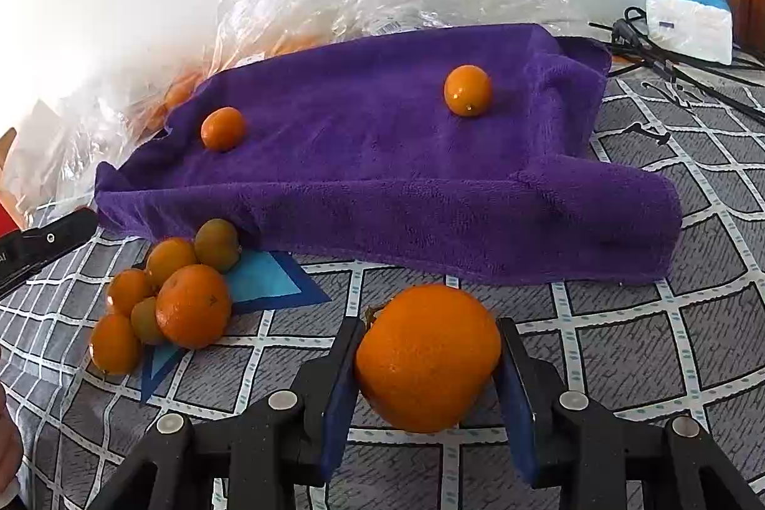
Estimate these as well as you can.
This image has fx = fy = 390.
Question: Tell me how wide the large orange is. Roughly is fine.
Answer: 0.03 metres

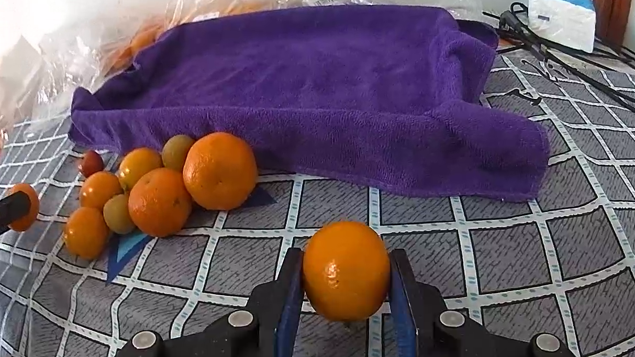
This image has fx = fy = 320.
Question: Tell me how wide the smaller orange is. Roughly is fine.
Answer: 0.03 metres

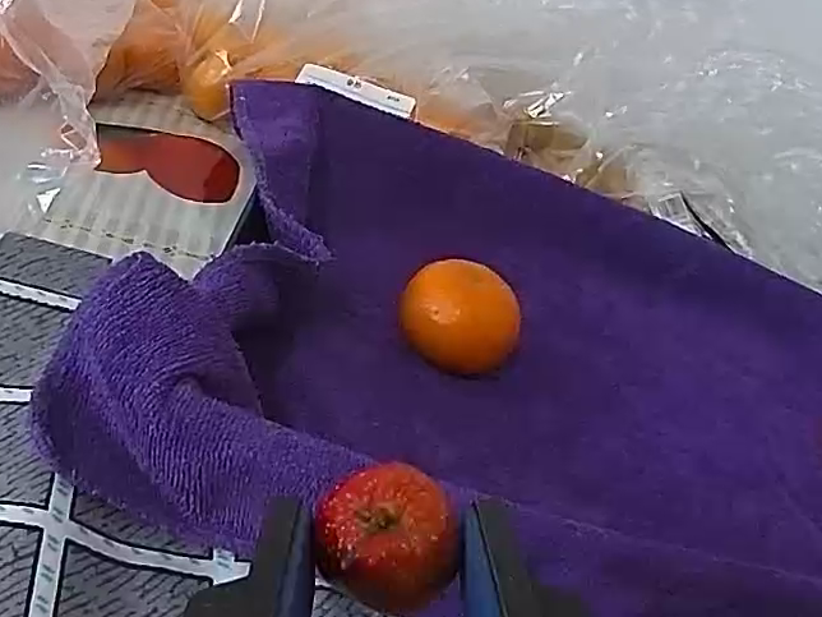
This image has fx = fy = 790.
Question: Tell me how wide the small red apple is. Roughly is fine.
Answer: 0.02 metres

